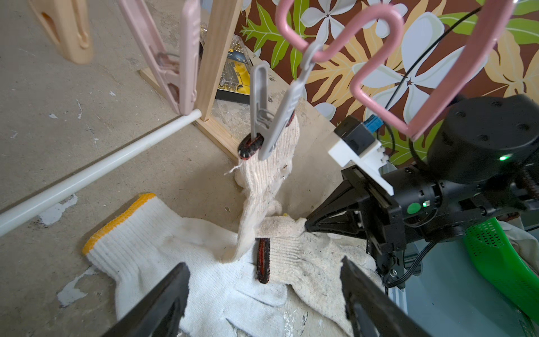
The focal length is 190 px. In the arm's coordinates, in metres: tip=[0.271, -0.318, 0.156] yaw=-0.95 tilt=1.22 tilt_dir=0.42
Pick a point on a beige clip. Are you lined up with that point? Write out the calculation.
Beige clip: at (62, 15)
Where the gripper would land if it went straight down: (205, 302)
Error right in the picture ≈ -0.107 m
Error up in the picture ≈ 0.063 m
Picture right, in the arm's axes = (cos(yaw), sin(yaw)) = (cos(-0.95), sin(-0.95)) = (0.582, -0.813)
Picture up, in the arm's axes = (-sin(yaw), cos(yaw)) = (0.813, 0.582)
Move = error right × picture right + error up × picture up = -0.107 × (0.582, -0.813) + 0.063 × (0.813, 0.582) = (-0.011, 0.124) m
Goal = tip + move = (0.271, -0.318) + (-0.011, 0.124) = (0.260, -0.194) m
Length of the move = √((-0.011)² + 0.124²) = 0.124 m
Lined up (within 0.02 m)? 0.124 ≥ 0.02, so no
